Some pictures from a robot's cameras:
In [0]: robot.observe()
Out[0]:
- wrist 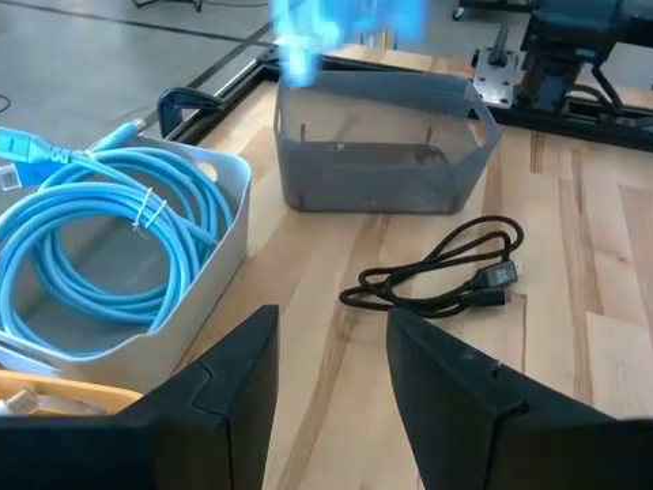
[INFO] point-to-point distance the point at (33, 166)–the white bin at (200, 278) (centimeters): 13.6
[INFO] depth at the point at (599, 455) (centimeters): 4.3
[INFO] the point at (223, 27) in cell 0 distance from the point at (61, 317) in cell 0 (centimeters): 321.8
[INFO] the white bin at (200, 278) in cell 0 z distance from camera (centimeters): 29.1
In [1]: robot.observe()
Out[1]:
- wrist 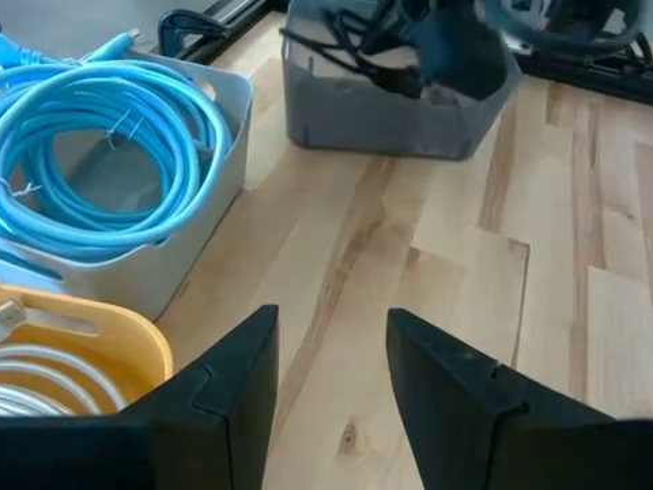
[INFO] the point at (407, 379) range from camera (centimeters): 9.2
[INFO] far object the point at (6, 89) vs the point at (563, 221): point at (563, 221)
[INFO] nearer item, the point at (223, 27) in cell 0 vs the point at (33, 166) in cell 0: point at (33, 166) in cell 0
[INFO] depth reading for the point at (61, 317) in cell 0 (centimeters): 31.7
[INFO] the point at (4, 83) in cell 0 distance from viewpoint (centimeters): 234.6
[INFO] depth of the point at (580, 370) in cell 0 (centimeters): 32.1
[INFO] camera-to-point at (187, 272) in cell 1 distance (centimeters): 30.4
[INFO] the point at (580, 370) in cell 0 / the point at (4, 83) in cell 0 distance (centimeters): 301.7
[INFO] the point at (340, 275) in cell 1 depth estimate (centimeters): 32.1
